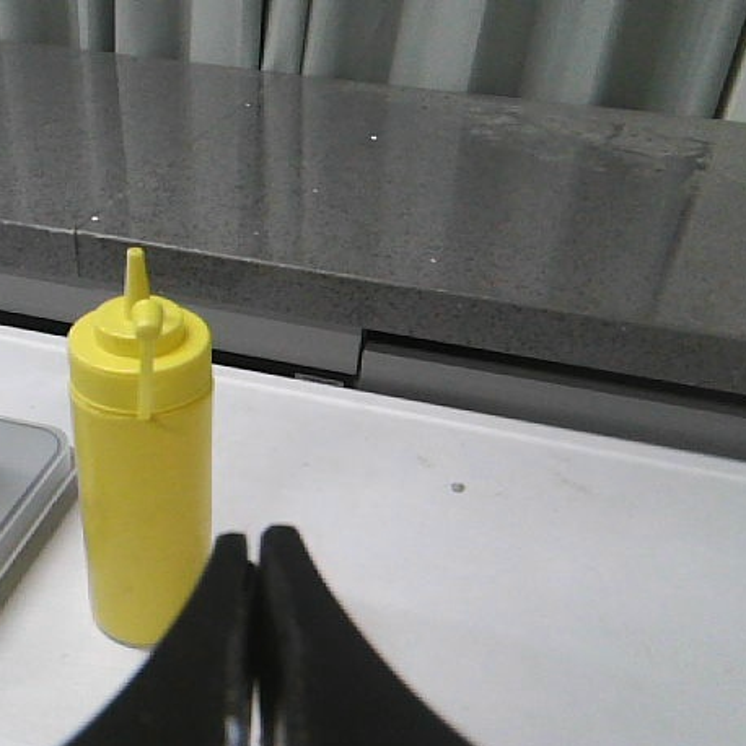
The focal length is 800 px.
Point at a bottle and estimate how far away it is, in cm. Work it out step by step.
Location: (139, 351)
Endpoints: (77, 449), (211, 444)
Span in the image = √((211 - 77)² + (449 - 444)²) = 134 px
Actual span ≈ 5.8 cm
Distance = focal length · actual span / span in the image = 800 · 5.8 / 134 = 34.6 cm
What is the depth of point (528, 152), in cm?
83.1
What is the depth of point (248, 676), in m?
0.09
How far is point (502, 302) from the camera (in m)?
0.54
